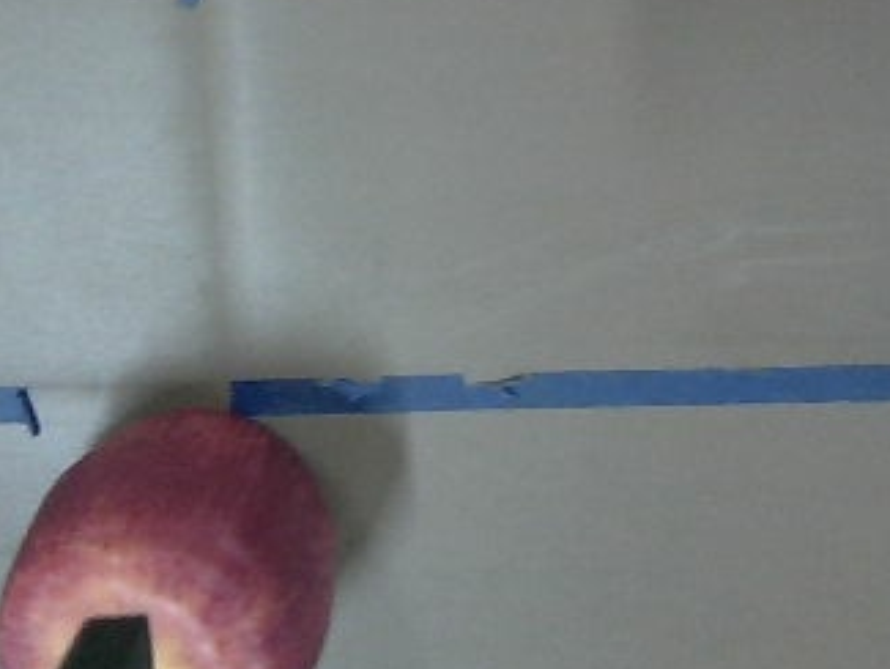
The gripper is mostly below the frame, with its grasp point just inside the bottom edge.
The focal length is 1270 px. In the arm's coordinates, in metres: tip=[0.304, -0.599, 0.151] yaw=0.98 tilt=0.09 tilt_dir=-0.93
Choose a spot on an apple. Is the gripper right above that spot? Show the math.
Apple: at (193, 522)
Going straight down, the gripper lands at: (506, 293)
Error right in the image ~ -0.067 m
Error up in the image ~ -0.034 m
Image right, in the arm's axes = (cos(yaw), sin(yaw)) = (cos(0.98), sin(0.98)) = (0.557, 0.830)
Image up, in the arm's axes = (-sin(yaw), cos(yaw)) = (-0.830, 0.557)
Move = error right * image right + error up * image up = -0.067 * (0.557, 0.830) + (-0.034) * (-0.830, 0.557) = (-0.009, -0.075) m
Target = tip + move = (0.304, -0.599) + (-0.009, -0.075) = (0.295, -0.674) m
Distance to move = sqrt((-0.009)**2 + (-0.075)**2) = 0.076 m
Lined up (within 0.02 m)? 0.076 >= 0.02, so no
